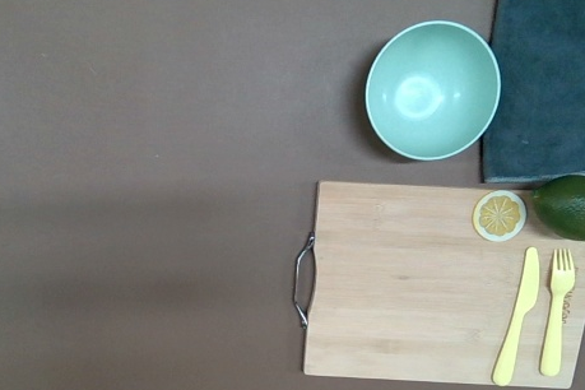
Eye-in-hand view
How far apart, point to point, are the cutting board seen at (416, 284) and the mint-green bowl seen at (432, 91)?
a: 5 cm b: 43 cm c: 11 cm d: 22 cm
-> d
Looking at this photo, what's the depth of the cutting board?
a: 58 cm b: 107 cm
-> a
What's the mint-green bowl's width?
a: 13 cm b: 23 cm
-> a
